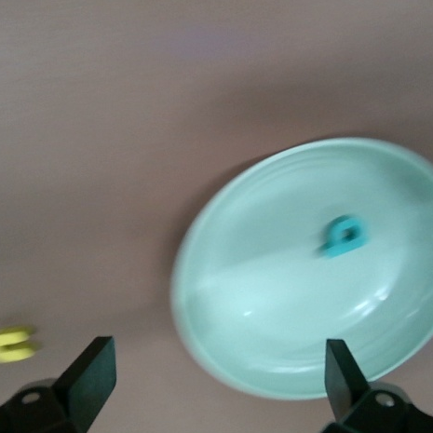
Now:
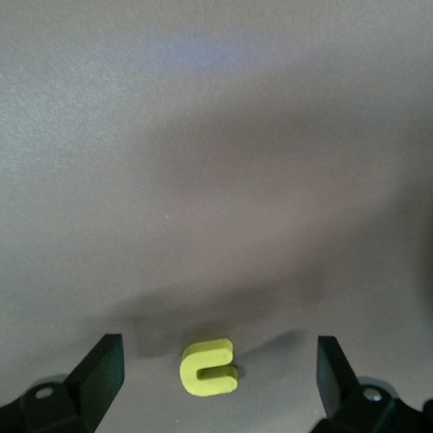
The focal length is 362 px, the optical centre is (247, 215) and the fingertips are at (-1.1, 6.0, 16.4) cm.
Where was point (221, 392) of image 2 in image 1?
[17, 359]
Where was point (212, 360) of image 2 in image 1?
[13, 339]
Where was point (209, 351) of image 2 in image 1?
[11, 333]
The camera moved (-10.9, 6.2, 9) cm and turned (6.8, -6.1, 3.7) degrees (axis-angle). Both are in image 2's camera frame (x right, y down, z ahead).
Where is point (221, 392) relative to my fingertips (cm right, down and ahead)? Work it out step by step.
Match in image 1: (17, 359)
Lens distortion: small
With the camera's turn undone = (17, 359) rotated by (-6.8, 6.1, -3.7) degrees = (68, 415)
Shift in x = 68 − 221 = -153 px
Pixels from centre = 68 − 247 = -179 px
Depth = (focal length × move right − pixels from centre × move ahead) ÷ shift = (362 × (-10.9) − (-179) × 9) ÷ (-153) = (-3945.8 − (-1611)) ÷ (-153) = -2334.8 ÷ (-153) = 15.3 cm
Right of the camera = (x − centre x) × depth ÷ focal length = (221 − 247) × 15.3 ÷ 362 = -1.1 cm
Down from the camera = (y − centre y) × depth ÷ focal length = (392 − 215) × 15.3 ÷ 362 = 7.5 cm
Offset = (right, down, depth) − fingertips = (-1.1, 7.5, 15.3) − (-1.1, 6.0, 16.4) = (0.0, 1.5, -1.1) cm
Is that point where the fingertips would close? maybe
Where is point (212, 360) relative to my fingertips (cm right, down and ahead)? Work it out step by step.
Match in image 1: (13, 339)
Lens distortion: small
With the camera's turn undone = (13, 339) rotated by (-6.8, 6.1, -3.7) degrees = (64, 394)
Shift in x = 64 − 212 = -148 px
Pixels from centre = 64 − 247 = -183 px
Depth = (focal length × move right − pixels from centre × move ahead) ÷ shift = (362 × (-10.9) − (-183) × 9) ÷ (-148) = (-3945.8 − (-1647)) ÷ (-148) = -2298.8 ÷ (-148) = 15.5 cm
Right of the camera = (x − centre x) × depth ÷ focal length = (212 − 247) × 15.5 ÷ 362 = -1.5 cm
Down from the camera = (y − centre y) × depth ÷ focal length = (360 − 215) × 15.5 ÷ 362 = 6.2 cm
Offset = (right, down, depth) − fingertips = (-1.5, 6.2, 15.5) − (-1.1, 6.0, 16.4) = (-0.4, 0.2, -0.9) cm
Is that point where the fingertips would close? yes
